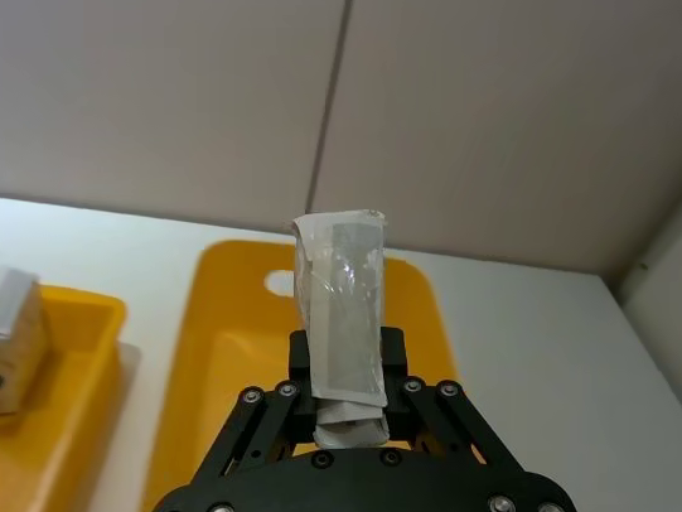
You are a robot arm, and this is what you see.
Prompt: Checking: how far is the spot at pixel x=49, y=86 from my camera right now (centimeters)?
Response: 48.7 cm or so.

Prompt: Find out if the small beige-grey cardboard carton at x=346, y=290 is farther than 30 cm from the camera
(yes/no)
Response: no

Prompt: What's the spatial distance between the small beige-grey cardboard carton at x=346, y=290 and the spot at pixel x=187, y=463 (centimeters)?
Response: About 30.1 cm apart.

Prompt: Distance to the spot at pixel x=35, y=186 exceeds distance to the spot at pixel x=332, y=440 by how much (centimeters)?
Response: Roughly 42.3 cm farther from the camera.

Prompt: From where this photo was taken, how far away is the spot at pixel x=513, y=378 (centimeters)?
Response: Its depth is about 54.6 cm.

